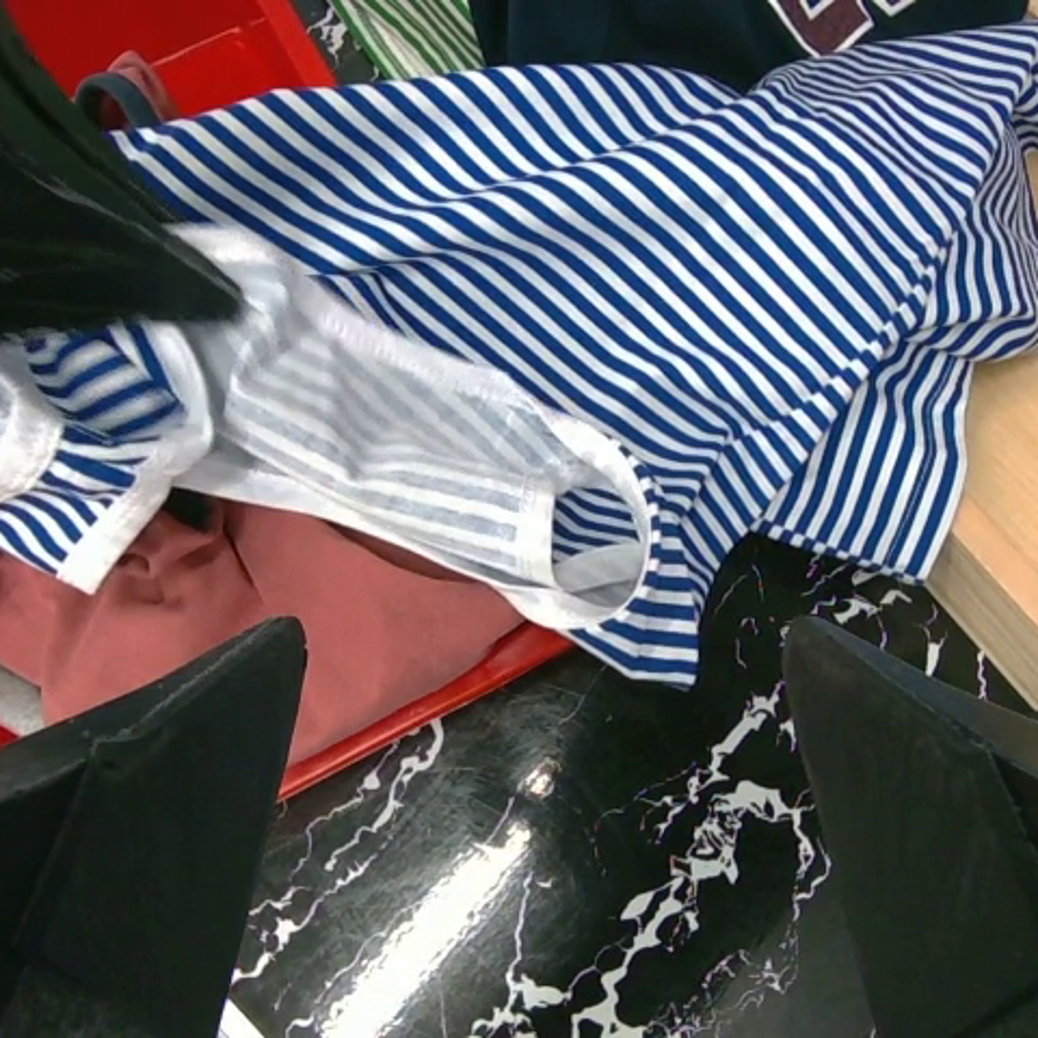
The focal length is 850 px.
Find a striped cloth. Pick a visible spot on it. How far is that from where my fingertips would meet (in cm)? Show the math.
Where the fingertips would meet: at (541, 638), depth ≈ 14.9 cm
Striped cloth: at (684, 314), depth ≈ 32.5 cm
Forward = object depth - fingertip depth = 32.5 - 14.9 = 17.6 cm
Right of the fingertips ≈ 5.3 cm
Down from the fingertips ≈ -10.1 cm
Distance = √(forward² + right² + down²) = √(17.6² + 5.3² + (-10.1)²) = 21.0 cm
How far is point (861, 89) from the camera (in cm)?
33.8
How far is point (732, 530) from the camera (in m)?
0.356
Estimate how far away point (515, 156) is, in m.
0.310
